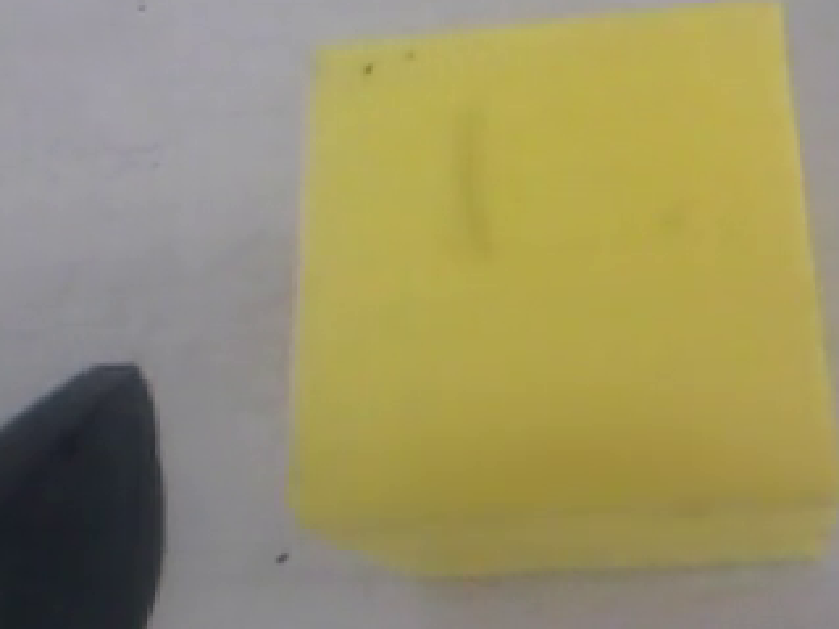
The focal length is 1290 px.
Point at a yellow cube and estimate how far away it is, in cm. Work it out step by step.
Location: (561, 369)
Endpoints: (298, 313), (815, 276)
Apparent size = √((815 - 298)² + (313 - 276)²) = 518 px
Physical size ≈ 5.8 cm
Distance = focal length · physical size / apparent size = 1290 · 5.8 / 518 = 14.4 cm
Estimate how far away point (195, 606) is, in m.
0.195
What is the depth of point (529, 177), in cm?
14.8
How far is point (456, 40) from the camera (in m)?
0.159
